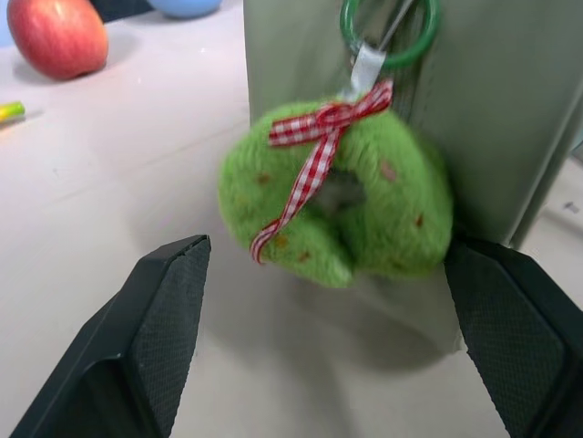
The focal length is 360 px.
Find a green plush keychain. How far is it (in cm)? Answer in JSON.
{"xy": [392, 232], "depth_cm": 8.6}
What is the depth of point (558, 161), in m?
0.074
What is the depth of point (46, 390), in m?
0.055
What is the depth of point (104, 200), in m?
0.231
